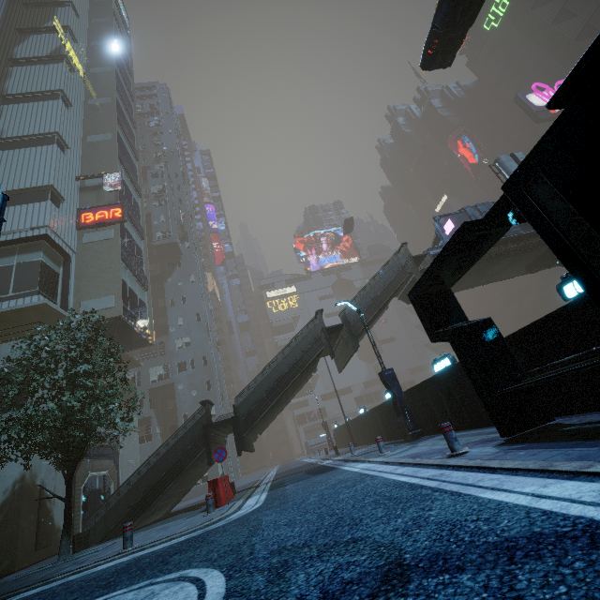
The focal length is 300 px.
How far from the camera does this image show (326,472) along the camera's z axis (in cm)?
1129

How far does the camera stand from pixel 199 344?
37219mm

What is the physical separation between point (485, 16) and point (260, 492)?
95.5m

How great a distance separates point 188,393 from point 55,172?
2423 cm

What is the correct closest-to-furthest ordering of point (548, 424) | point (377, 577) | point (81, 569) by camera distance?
point (377, 577)
point (548, 424)
point (81, 569)

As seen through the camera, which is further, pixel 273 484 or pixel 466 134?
pixel 466 134

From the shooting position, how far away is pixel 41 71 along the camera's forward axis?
27234mm

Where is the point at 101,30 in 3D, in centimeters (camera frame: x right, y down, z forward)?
(-2454, -3335, 3712)

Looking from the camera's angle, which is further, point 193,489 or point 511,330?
point 511,330

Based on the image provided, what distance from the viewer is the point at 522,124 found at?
70.2m

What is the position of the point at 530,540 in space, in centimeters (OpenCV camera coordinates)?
(157, 164, 204)

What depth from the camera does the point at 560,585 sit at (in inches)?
60.4

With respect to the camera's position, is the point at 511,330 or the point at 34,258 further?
the point at 511,330

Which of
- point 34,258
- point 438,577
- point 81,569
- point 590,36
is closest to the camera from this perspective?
point 438,577

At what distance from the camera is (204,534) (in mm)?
6379

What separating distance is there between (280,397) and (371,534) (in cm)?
1231

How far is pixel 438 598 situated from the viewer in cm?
175

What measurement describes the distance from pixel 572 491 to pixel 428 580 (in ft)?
5.42

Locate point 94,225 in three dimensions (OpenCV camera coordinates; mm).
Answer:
(-15777, -5714, 23000)

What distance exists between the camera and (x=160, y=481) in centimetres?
1283

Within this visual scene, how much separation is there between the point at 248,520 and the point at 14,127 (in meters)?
32.9

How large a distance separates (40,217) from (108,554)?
68.0 ft

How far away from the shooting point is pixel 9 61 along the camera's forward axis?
28.1 metres
